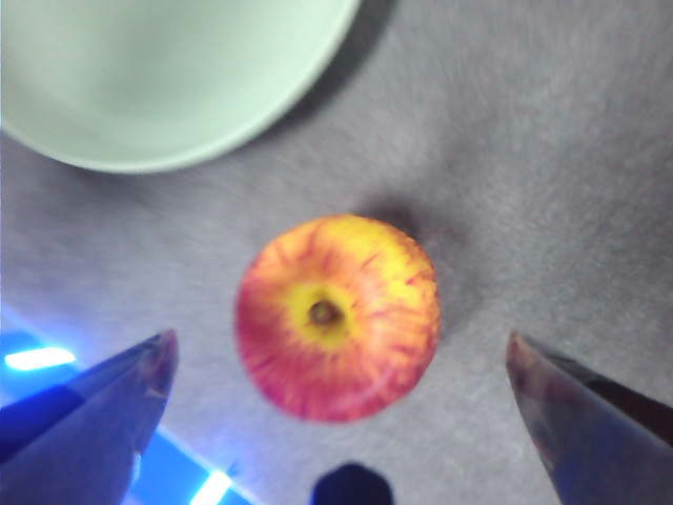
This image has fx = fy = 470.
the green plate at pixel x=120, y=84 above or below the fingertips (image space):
above
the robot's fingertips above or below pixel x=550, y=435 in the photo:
above
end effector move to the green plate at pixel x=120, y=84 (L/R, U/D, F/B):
left by 4.1 inches; up by 2.5 inches; forward by 4.7 inches
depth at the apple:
5.7 inches
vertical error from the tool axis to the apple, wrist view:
up by 0.2 inches
